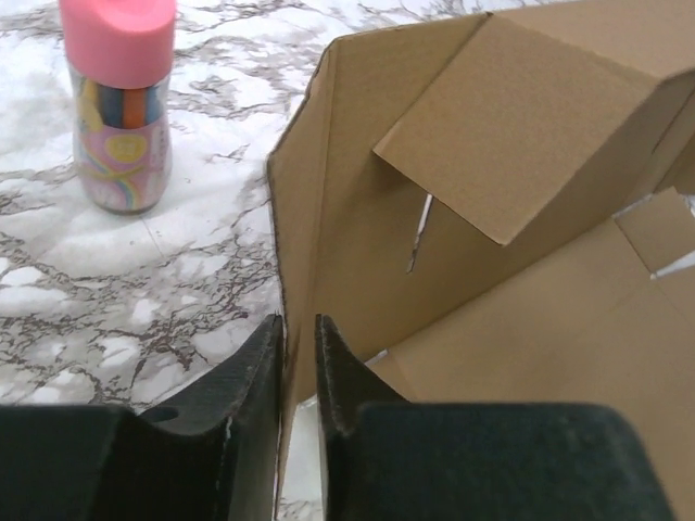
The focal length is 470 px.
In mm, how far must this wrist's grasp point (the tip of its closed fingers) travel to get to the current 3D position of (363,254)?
55

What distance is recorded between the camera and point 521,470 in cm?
3.2

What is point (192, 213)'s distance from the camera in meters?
0.278

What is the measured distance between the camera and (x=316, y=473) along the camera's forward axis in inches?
9.07

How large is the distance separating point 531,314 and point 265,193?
197mm

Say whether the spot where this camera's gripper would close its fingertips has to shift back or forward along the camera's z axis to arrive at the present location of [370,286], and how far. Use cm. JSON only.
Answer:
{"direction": "forward", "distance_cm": 6.7}

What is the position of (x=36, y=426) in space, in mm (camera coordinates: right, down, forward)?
(-22, 12, 32)

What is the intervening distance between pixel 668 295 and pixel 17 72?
0.494 m

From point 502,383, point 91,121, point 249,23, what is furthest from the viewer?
point 249,23

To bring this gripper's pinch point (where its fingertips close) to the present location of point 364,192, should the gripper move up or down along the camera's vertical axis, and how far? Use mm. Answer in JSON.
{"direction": "up", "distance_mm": 45}

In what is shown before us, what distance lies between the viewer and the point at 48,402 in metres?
0.203

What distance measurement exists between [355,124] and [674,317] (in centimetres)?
34.9

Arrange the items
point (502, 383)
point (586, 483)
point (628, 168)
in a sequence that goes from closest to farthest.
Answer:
point (586, 483) → point (502, 383) → point (628, 168)

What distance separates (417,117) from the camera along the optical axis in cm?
15.4

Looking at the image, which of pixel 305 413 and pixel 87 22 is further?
pixel 305 413

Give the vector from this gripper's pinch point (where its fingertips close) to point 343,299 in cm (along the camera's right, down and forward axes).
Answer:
(1.4, -0.4, 5.9)

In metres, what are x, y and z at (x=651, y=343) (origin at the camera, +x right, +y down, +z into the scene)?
(0.221, 0.061, 0.352)

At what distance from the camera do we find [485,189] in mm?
140

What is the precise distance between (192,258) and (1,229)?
0.319 ft

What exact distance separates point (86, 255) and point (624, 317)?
0.364m

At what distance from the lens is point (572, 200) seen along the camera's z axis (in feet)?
1.037

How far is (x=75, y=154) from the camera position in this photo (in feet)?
0.757

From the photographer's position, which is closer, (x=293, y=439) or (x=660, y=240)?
(x=293, y=439)

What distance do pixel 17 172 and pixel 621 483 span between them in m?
0.305

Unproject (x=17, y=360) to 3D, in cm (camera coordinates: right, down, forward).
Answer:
(-15.2, 4.6, 20.6)

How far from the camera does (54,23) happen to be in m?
0.312

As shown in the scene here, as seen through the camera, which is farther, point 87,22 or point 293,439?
point 293,439
